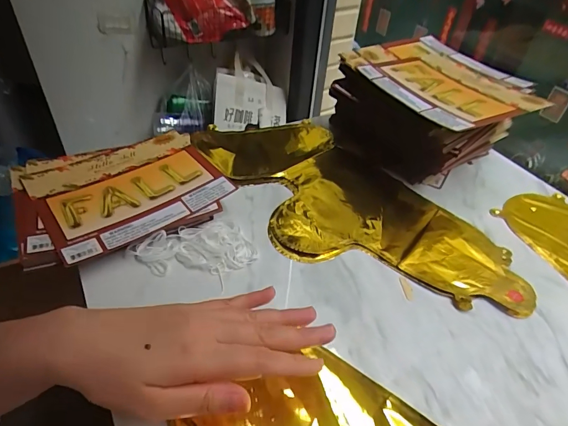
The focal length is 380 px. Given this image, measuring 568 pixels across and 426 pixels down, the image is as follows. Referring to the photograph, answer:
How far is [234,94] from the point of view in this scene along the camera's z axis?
99.0 cm

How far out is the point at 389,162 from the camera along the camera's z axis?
1.777 feet

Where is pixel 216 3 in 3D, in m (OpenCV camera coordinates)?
(-0.150, -0.466, 0.858)

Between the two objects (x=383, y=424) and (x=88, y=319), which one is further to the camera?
(x=383, y=424)

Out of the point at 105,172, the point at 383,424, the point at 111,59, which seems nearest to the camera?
the point at 383,424

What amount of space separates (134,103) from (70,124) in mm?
306

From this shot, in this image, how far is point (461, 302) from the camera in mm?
385

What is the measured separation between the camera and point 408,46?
60.5cm

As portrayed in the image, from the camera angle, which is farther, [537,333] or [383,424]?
[537,333]

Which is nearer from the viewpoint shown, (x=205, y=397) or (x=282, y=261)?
(x=205, y=397)

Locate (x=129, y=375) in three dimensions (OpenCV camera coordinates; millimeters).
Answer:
(-95, 100, 234)

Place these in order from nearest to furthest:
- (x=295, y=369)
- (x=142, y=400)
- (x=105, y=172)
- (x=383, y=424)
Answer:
(x=142, y=400) → (x=295, y=369) → (x=383, y=424) → (x=105, y=172)

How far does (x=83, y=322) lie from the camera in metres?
0.263

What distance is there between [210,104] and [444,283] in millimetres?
838

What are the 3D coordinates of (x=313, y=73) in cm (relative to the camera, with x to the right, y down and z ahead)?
(7.8, -36.6, 101.5)

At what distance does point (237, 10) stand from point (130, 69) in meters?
0.323

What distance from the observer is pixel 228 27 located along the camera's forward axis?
0.919 metres

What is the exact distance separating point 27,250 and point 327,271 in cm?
29.6

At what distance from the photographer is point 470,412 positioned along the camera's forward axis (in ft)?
1.008

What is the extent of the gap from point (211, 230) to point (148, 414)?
0.210 meters

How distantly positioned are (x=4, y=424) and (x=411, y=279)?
22.68 inches

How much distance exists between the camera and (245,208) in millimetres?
474

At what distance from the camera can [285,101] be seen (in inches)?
42.03
